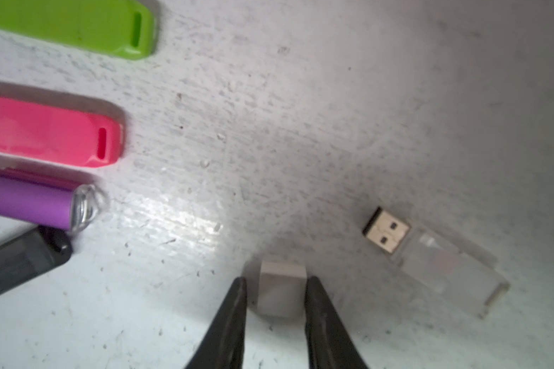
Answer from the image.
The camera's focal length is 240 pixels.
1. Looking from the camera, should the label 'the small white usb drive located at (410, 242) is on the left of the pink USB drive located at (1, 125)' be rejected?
Yes
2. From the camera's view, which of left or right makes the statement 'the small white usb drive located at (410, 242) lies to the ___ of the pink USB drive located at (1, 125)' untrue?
Left
